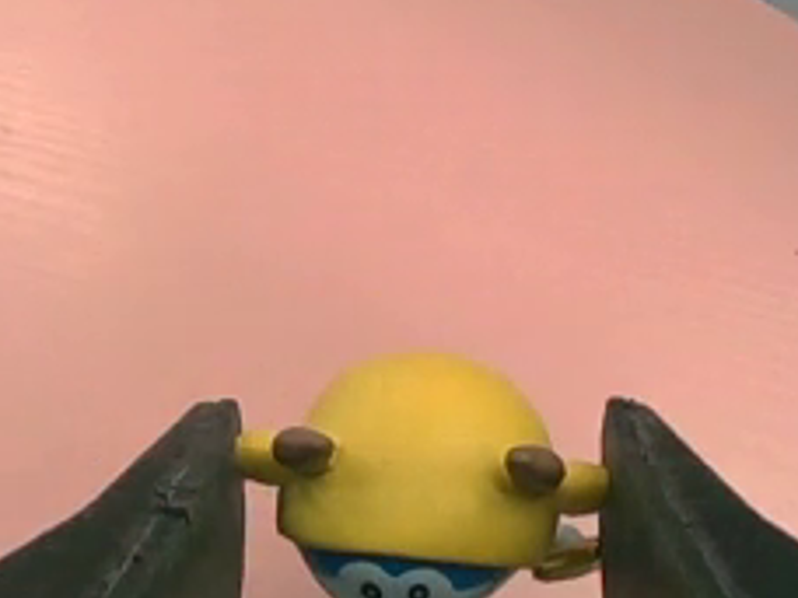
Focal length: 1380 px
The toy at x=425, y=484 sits 13 centimeters from the camera.
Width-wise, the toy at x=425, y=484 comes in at 3 centimeters.
